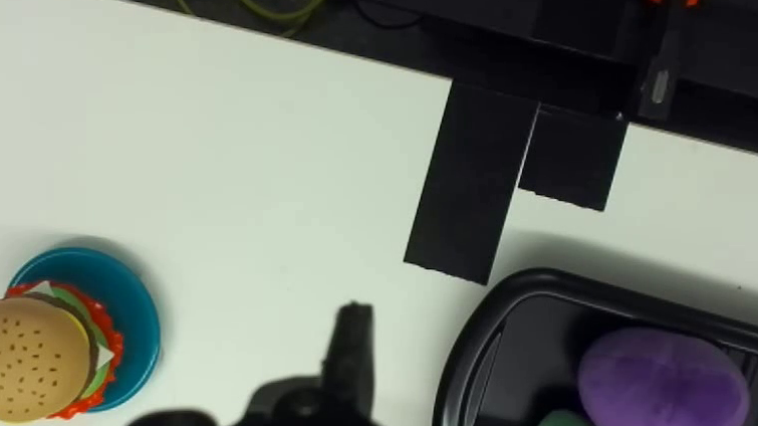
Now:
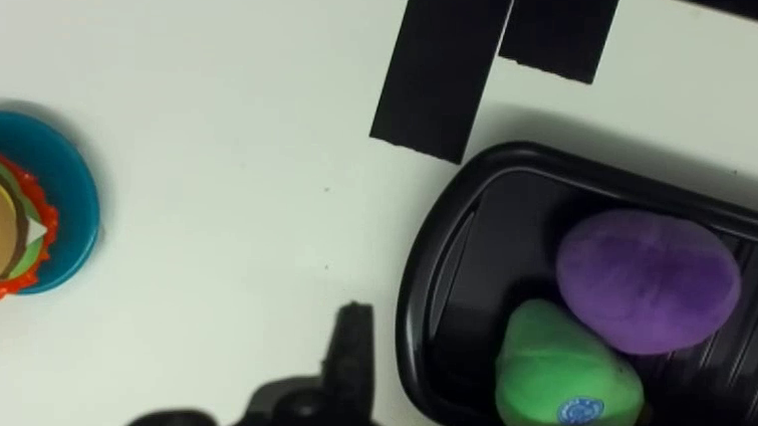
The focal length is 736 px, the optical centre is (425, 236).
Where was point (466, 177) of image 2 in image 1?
[493, 300]
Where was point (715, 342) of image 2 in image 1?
out of view
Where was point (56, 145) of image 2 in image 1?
[122, 276]
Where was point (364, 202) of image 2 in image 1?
[400, 321]
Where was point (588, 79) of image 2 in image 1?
[600, 207]
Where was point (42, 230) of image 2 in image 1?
[110, 355]
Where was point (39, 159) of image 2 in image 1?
[107, 289]
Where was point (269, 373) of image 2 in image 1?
out of view
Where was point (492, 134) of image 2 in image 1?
[515, 259]
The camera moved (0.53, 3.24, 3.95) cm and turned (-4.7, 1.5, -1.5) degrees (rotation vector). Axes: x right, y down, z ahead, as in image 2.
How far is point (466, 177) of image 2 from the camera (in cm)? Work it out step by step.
Match in image 1: (493, 300)
Lens distortion: small
Corrected for the turn = (493, 300) rotated by (4.7, -1.5, 1.5) degrees = (472, 241)
Shift in y = 241 − 177 = 64 px
Pixels from centre = 241 − 236 = 5 px
Depth = (focal length × move down − pixels from centre × move ahead) / shift = (736 × 3.24 − 5 × 3.95) / 64 = (2384.64 − 19.75) / 64 = 2364.89 / 64 = 37.0 cm
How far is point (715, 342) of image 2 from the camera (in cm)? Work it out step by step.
Match in image 1: out of view, so can't triangulate
Depth ≈ 39.6 cm
